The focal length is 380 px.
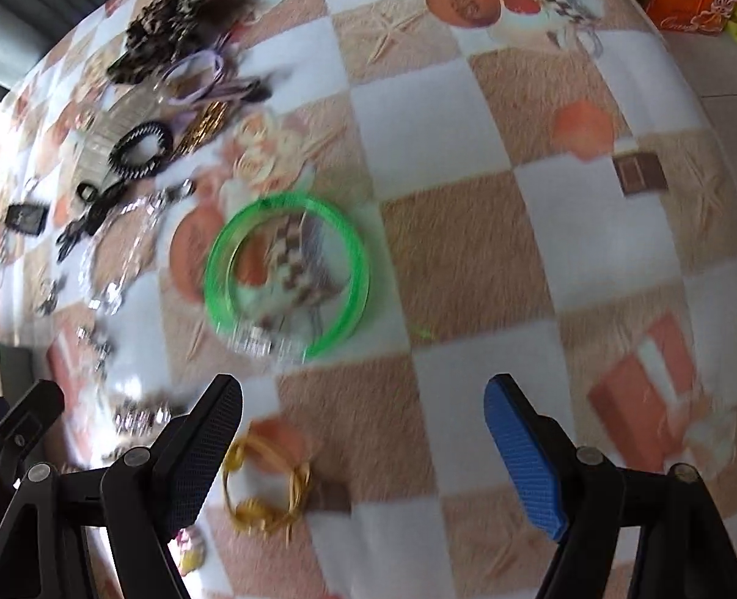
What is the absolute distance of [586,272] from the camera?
0.452ft

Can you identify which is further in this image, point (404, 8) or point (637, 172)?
point (404, 8)

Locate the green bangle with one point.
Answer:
(288,275)

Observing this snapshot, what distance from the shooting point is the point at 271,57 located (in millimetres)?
187

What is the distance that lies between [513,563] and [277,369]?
14.7 centimetres

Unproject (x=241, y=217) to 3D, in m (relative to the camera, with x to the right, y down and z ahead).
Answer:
(-0.059, -0.038, 0.166)

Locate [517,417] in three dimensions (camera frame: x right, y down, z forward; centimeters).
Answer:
(3.8, 3.0, 8.8)

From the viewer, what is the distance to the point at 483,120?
15.4 cm

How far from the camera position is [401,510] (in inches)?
5.92

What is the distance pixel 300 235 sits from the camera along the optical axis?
0.171 metres

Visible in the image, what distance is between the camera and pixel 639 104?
130mm

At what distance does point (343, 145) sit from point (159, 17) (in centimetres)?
17.7

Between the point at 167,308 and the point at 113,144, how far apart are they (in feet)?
0.428

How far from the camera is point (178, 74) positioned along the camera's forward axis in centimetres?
20.3

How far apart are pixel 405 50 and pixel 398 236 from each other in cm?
10.3

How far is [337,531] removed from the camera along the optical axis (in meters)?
0.156

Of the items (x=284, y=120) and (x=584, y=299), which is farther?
(x=284, y=120)
